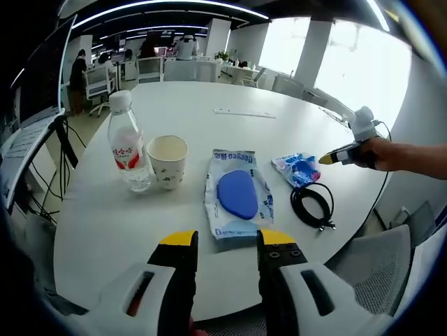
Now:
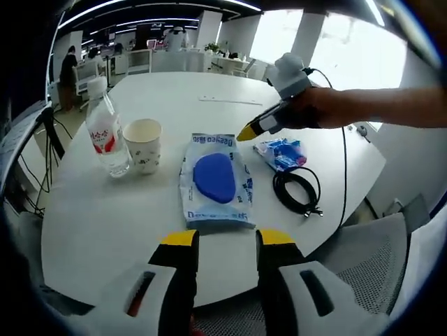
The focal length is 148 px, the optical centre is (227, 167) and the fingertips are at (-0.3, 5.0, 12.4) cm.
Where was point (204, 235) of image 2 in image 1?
[229, 250]
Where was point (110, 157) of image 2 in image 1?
[132, 173]
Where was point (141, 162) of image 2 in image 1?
[166, 179]
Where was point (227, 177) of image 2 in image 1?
[249, 194]
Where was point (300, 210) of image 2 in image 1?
[315, 224]
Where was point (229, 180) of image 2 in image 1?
[251, 197]
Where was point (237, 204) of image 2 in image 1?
[259, 220]
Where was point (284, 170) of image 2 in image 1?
[301, 186]
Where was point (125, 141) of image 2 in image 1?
[149, 158]
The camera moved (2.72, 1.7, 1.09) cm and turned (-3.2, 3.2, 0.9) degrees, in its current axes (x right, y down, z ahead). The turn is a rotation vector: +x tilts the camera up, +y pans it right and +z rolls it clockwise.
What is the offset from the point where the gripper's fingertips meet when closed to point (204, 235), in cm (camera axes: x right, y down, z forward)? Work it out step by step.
In image 1: (229, 250)
Lens distortion: too large to triangulate
Depth by eye ≈ 19.5 cm
Right of the camera ≈ -3.3 cm
Down from the camera ≈ 9.8 cm
Offset = (right, down, depth) - fingertips = (-3.3, 9.8, 19.5) - (-0.3, 5.0, 12.4) = (-3.0, 4.8, 7.1) cm
Would closing now pinch that exact spot? no
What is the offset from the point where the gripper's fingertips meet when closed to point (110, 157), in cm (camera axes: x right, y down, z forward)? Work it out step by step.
In image 1: (132, 173)
Lens distortion: too large to triangulate
Depth by eye ≈ 18.3 cm
Right of the camera ≈ -19.1 cm
Down from the camera ≈ -1.5 cm
Offset = (right, down, depth) - fingertips = (-19.1, -1.5, 18.3) - (-0.3, 5.0, 12.4) = (-18.8, -6.5, 5.9) cm
Would closing now pinch that exact spot? no
